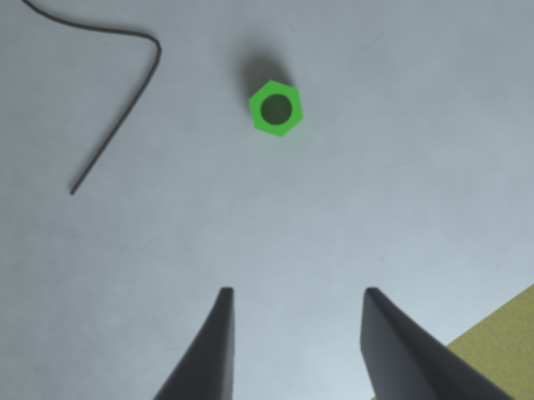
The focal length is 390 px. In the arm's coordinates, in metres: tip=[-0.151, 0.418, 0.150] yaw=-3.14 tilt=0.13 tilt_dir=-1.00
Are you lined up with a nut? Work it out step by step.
Nut: pixel (275, 89)
Going straight down, the gripper lands at: (283, 165)
Gap right in the image ≈ -0.007 m
Gap up in the image ≈ 0.061 m
Image right, in the arm's axes = (cos(yaw), sin(yaw)) = (cos(-3.14), sin(-3.14)) = (-1.000, -0.002)
Image up, in the arm's axes = (-sin(yaw), cos(yaw)) = (0.002, -1.000)
Move = gap right × image right + gap up × image up = -0.007 × (-1.000, -0.002) + 0.061 × (0.002, -1.000) = (0.007, -0.061) m
Target = tip + move = (-0.151, 0.418) + (0.007, -0.061) = (-0.144, 0.357) m
Distance to move = √(0.007² + (-0.061)²) = 0.061 m
Lined up (within 0.02 m)? 0.061 ≥ 0.02, so no
